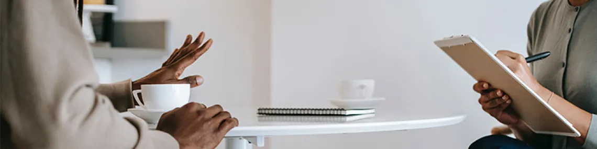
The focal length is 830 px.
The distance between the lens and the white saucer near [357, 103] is 187 centimetres.
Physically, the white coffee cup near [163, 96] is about 11 centimetres in length.
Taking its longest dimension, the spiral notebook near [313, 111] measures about 25 centimetres.
